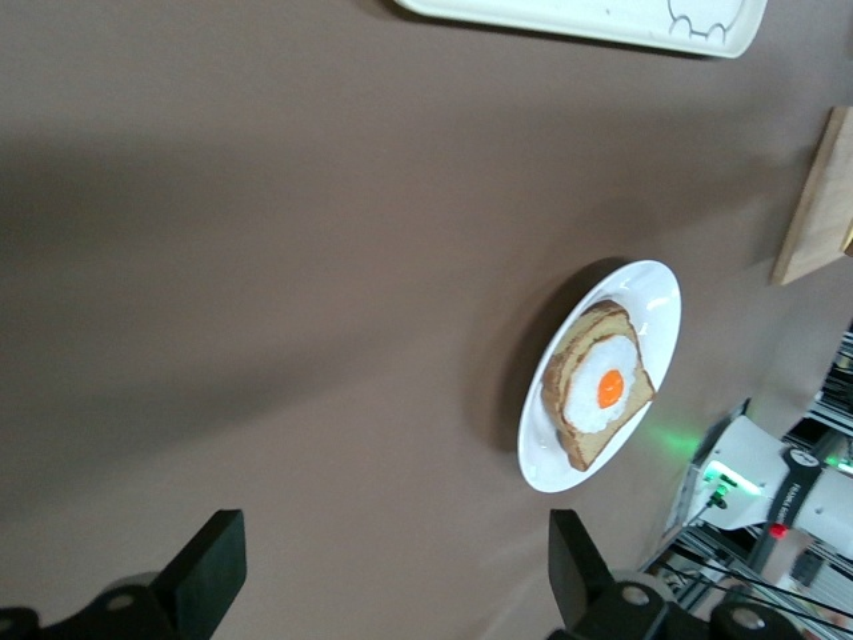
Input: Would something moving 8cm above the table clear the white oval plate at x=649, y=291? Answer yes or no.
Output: yes
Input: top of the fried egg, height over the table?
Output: approximately 4.3cm
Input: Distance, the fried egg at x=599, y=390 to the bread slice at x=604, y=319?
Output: approximately 6.1cm
